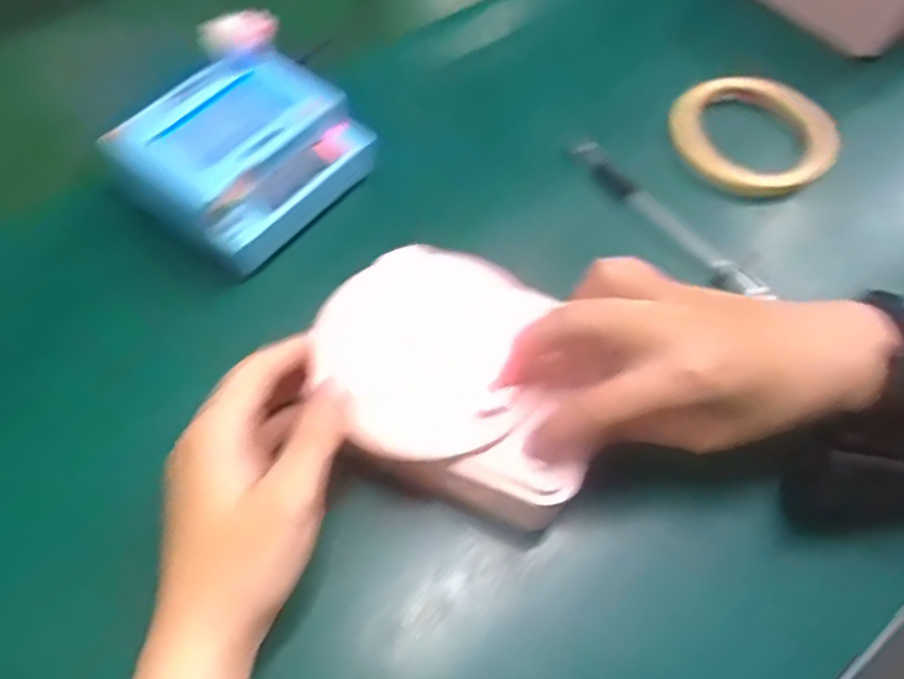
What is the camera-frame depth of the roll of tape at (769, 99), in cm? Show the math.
Edge pixels: (669, 136), (841, 137)
Actual size across the view: about 10.8 cm
Apparent size = sqrt((841 - 669)^2 + (137 - 136)^2) = 172 px
Focal length: about 710 px
Distance = focal length * actual size / apparent size = 710 * 10.8 / 172 = 44.6 cm
